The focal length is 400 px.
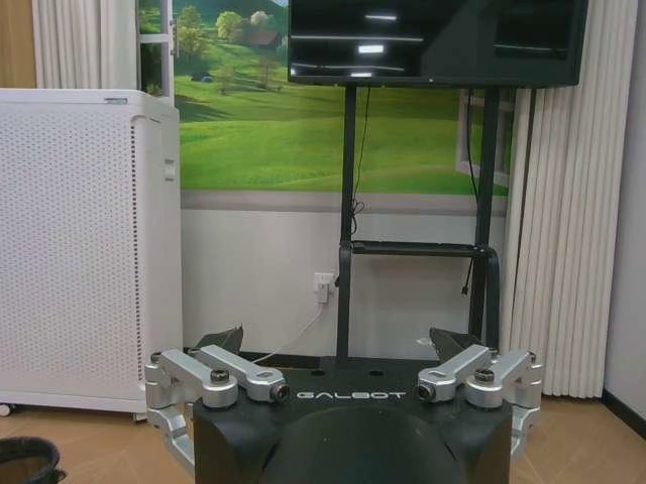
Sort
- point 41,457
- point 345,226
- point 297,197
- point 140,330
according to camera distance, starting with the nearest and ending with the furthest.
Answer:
point 41,457, point 140,330, point 345,226, point 297,197

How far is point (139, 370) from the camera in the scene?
3.866 ft

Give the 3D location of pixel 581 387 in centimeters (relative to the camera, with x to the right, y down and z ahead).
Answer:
(99.9, 54.3, 148.3)

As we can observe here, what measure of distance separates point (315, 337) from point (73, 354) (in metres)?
0.909

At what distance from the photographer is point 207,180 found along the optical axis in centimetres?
167.9

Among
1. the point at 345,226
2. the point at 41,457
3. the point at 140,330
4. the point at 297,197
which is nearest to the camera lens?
the point at 41,457

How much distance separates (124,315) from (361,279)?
2.986ft

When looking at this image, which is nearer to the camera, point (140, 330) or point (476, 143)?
point (140, 330)

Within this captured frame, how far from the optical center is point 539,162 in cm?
140.6

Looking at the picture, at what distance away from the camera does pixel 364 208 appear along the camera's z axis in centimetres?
163.3

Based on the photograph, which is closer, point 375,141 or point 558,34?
point 558,34

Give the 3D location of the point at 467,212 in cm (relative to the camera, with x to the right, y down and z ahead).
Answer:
(60.6, -13.2, 159.7)

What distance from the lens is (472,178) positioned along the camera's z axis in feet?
5.172

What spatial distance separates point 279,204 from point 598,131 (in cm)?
120.5

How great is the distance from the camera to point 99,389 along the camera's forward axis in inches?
49.88

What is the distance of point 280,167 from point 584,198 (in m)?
1.151

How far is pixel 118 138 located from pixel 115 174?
107 millimetres

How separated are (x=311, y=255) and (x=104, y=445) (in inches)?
38.34

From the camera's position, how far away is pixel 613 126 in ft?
4.480

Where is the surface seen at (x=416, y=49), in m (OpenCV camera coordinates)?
(0.325, -0.647, 1.300)

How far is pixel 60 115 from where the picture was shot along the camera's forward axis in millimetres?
1156

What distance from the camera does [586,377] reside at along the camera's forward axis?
1477mm

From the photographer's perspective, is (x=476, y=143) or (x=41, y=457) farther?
(x=476, y=143)
